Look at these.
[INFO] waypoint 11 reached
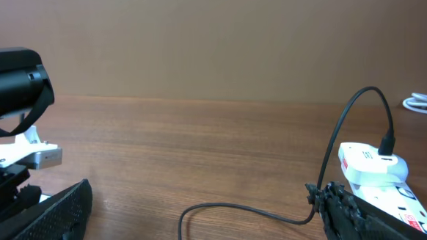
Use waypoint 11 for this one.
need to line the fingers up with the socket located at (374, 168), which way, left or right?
right
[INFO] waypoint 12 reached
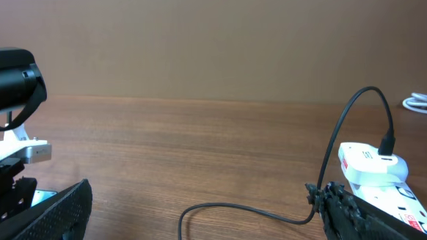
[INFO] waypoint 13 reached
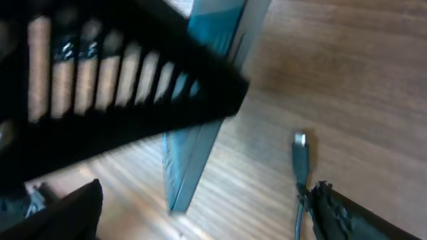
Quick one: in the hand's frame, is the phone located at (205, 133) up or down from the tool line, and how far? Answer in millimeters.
22 millimeters up
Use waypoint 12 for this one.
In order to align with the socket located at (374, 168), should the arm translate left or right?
right
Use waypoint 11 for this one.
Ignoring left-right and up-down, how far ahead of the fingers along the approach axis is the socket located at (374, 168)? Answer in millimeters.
166 millimeters
